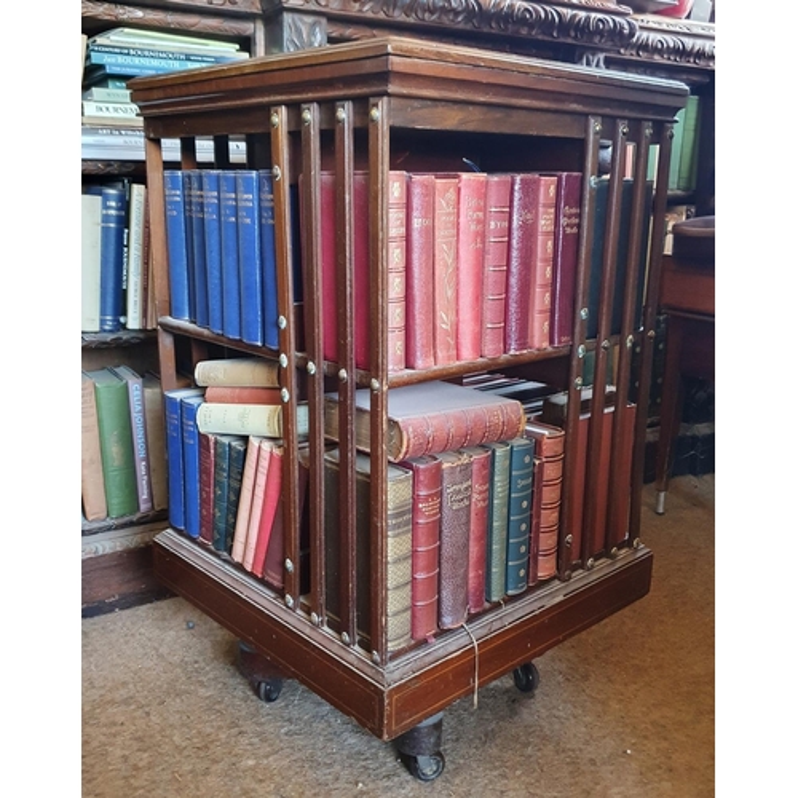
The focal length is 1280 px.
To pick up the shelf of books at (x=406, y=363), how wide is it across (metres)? 0.54
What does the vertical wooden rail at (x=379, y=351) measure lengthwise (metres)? 0.57
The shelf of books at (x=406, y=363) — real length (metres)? 0.80
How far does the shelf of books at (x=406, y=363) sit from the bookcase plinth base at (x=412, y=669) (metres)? 0.32
